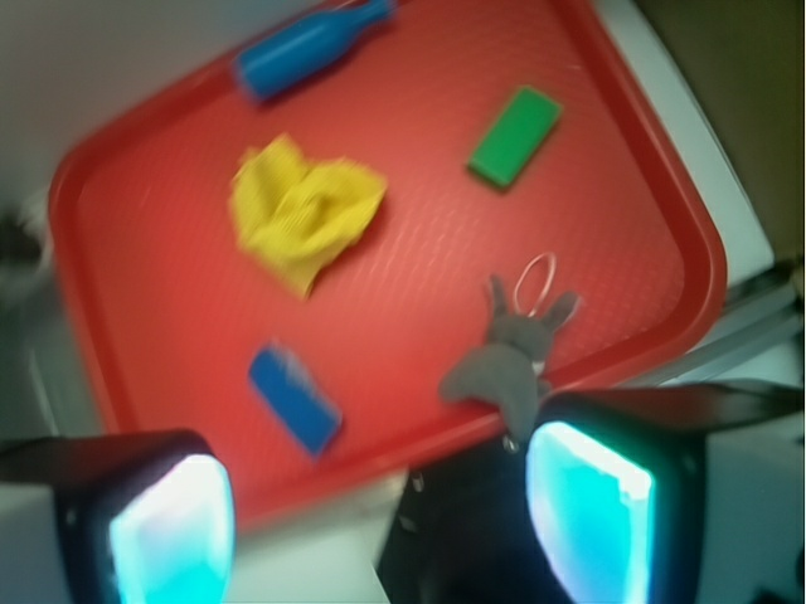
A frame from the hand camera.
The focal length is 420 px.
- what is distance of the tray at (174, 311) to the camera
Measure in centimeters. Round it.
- 30 cm
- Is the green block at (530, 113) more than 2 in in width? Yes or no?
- No
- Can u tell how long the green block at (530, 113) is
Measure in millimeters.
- 65 mm
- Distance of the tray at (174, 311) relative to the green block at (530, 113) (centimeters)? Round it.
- 28 cm
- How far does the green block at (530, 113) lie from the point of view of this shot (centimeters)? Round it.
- 25 cm
